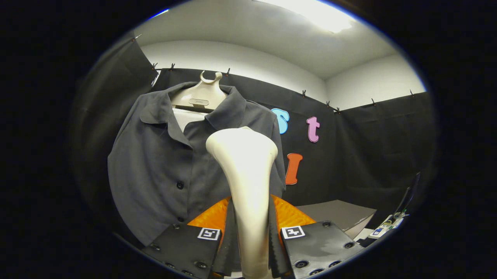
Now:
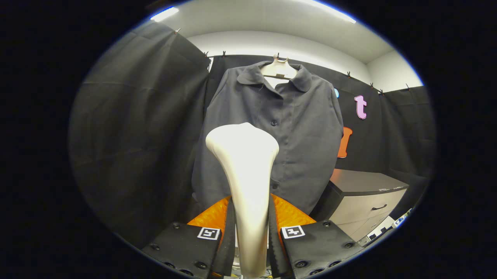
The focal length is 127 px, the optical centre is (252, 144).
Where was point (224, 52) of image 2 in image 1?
[173, 65]
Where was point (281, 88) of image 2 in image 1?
[193, 131]
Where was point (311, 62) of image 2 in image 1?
[264, 80]
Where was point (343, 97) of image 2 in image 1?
[294, 120]
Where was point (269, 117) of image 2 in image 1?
[173, 178]
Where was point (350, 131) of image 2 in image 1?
[300, 157]
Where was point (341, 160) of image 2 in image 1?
[291, 186]
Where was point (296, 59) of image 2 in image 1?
[248, 76]
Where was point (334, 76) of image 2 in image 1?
[287, 95]
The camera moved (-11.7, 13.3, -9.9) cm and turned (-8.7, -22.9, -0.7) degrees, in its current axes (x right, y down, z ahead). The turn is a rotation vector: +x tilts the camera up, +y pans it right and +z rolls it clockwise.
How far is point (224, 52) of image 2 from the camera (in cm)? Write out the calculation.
In image 1: (173, 65)
Lens distortion: too large to triangulate
Depth ≈ 109.8 cm
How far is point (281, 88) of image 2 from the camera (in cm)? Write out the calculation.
In image 1: (193, 131)
Lens distortion: too large to triangulate
Depth ≈ 37.4 cm
